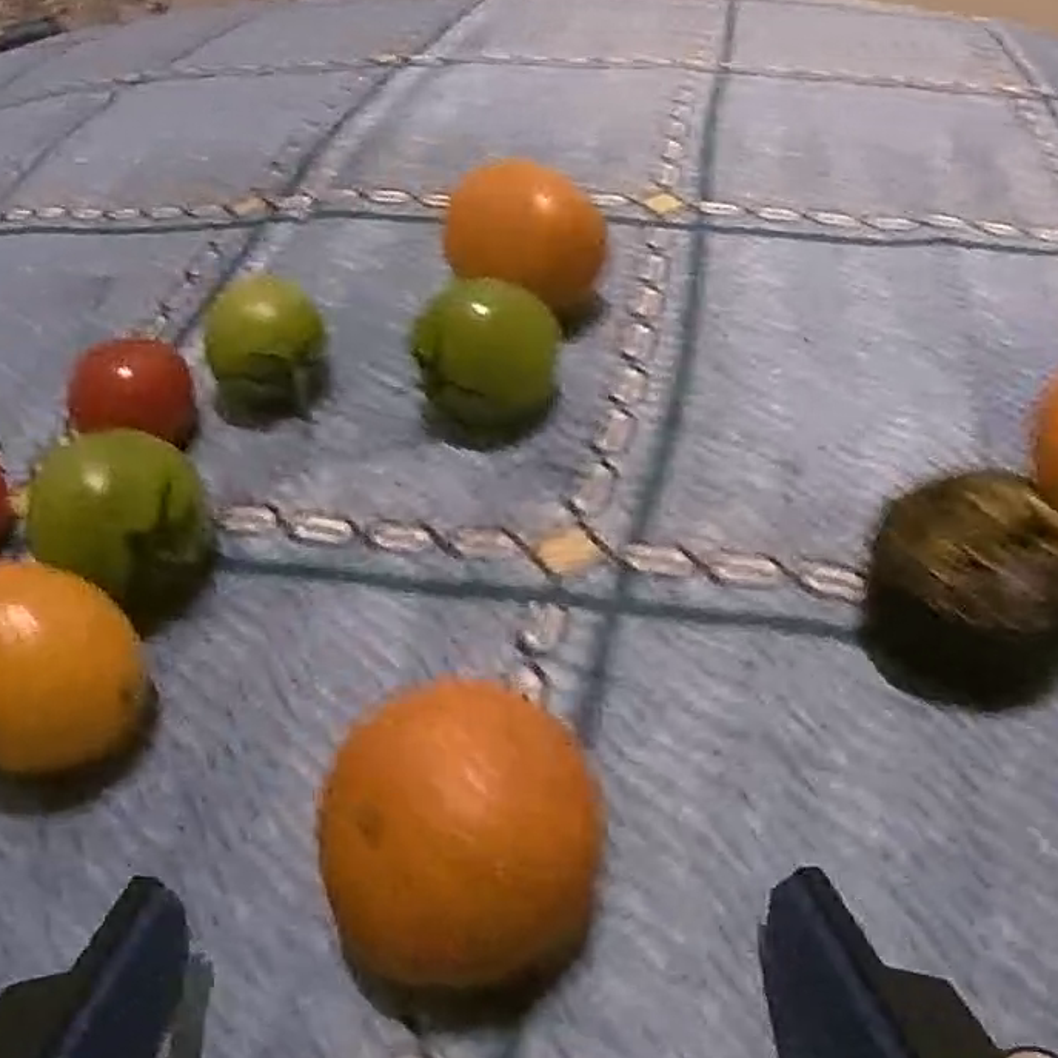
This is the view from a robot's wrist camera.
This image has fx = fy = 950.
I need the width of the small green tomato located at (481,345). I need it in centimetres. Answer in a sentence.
Measured across, the small green tomato located at (481,345) comes to 2.8 centimetres.
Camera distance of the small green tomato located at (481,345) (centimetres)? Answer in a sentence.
From the viewpoint of this photo, the small green tomato located at (481,345) is 17.6 centimetres away.
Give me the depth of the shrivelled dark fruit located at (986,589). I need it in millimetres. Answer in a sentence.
From the viewpoint of this photo, the shrivelled dark fruit located at (986,589) is 129 millimetres away.
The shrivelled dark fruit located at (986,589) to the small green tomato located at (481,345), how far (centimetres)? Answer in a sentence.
Measured in 3D, the distance from the shrivelled dark fruit located at (986,589) to the small green tomato located at (481,345) is 10.2 centimetres.
